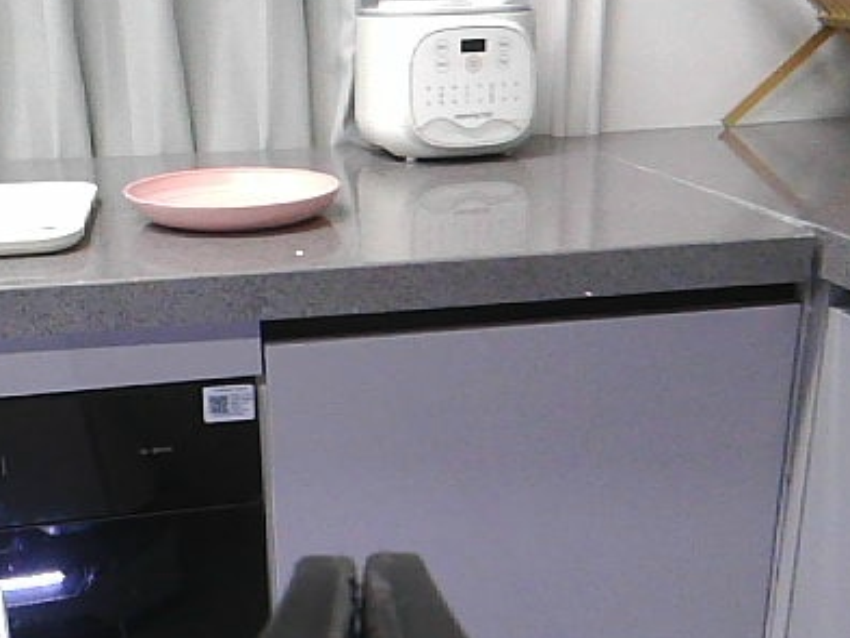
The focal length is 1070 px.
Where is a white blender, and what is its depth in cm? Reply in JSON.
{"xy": [444, 20], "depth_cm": 119.2}
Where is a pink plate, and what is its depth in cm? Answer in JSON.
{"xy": [243, 206], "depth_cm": 89.6}
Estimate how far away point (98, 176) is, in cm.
122.2
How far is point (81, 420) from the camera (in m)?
0.832
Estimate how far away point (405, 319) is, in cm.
85.3
